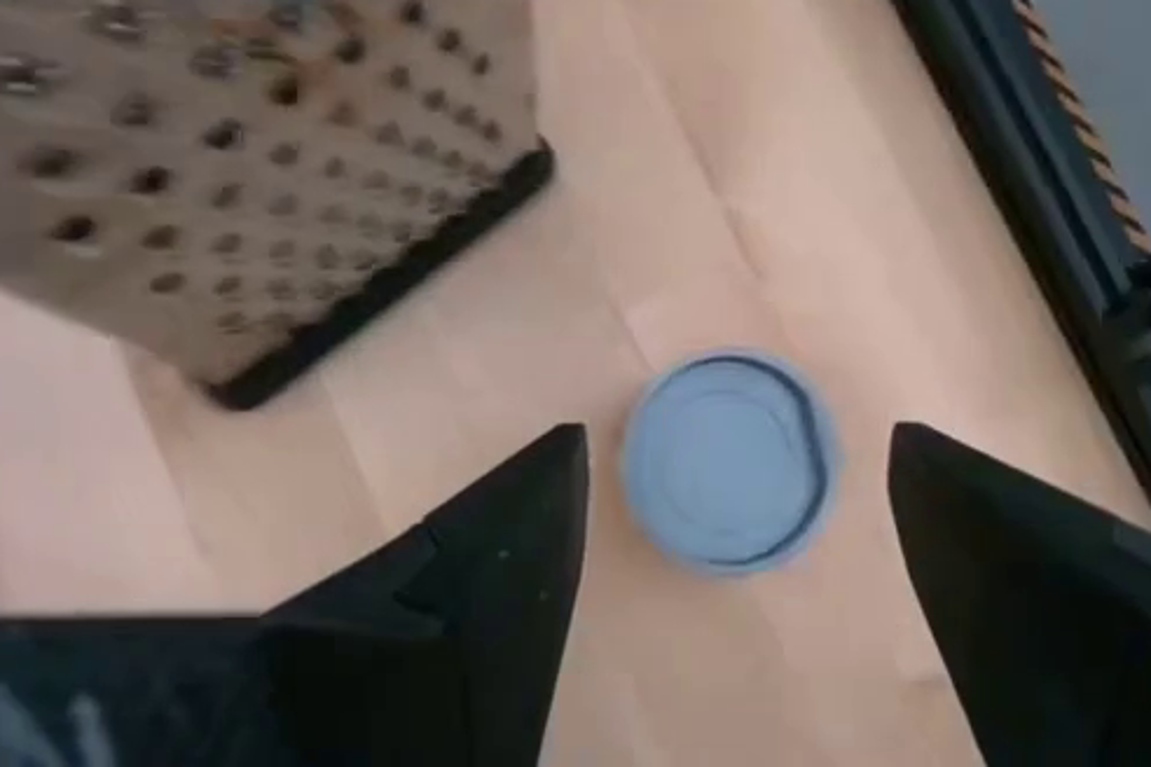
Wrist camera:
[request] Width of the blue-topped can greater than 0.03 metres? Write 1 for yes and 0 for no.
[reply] 1
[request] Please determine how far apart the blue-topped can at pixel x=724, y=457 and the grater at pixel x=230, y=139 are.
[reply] 0.152 metres
